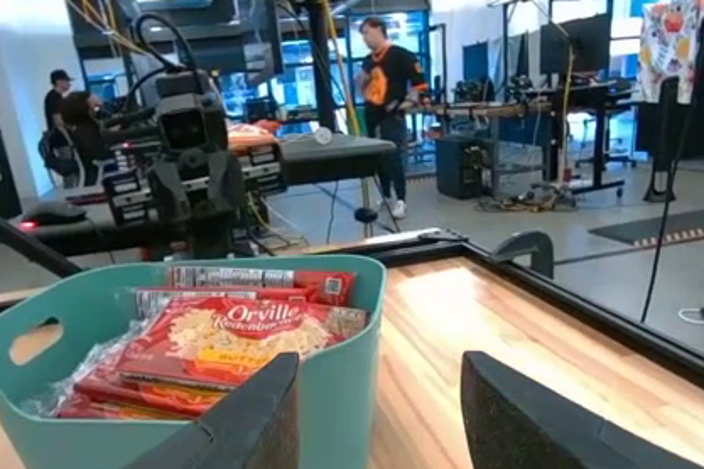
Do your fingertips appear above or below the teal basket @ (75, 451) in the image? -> above
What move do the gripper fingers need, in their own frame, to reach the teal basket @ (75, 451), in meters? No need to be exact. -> 0.17 m left, 0.16 m down, 0.18 m forward
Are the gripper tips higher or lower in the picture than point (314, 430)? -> higher
